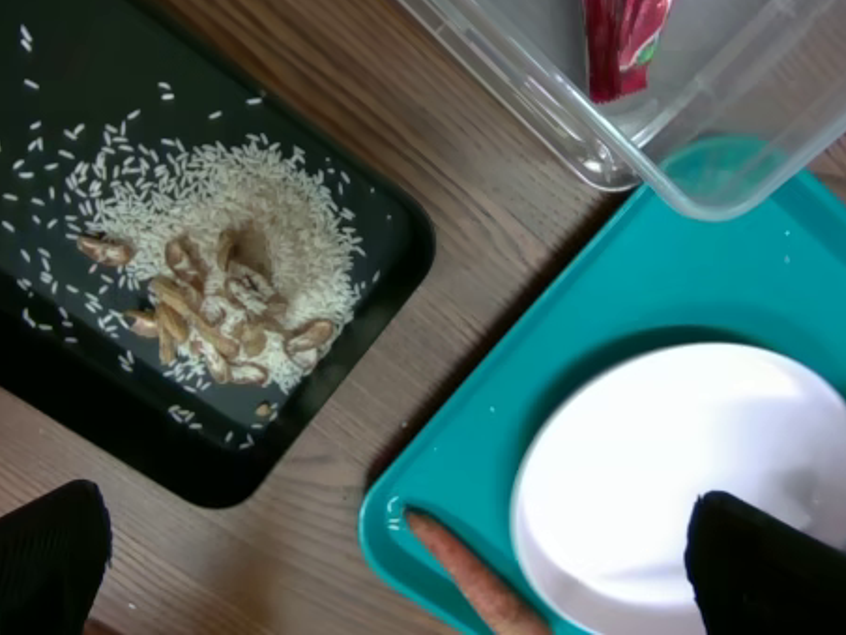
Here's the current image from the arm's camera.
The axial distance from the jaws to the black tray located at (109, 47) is 22.9 cm.
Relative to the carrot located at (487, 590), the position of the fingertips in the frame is higher.
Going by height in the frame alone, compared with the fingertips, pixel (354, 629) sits lower.
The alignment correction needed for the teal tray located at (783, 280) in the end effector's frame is 19.6 cm right and 5.5 cm down.
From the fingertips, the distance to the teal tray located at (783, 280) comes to 29.4 cm.
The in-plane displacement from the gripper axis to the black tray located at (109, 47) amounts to 13.3 cm left and 5.4 cm up.
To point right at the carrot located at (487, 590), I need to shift 4.9 cm right and 22.4 cm down.
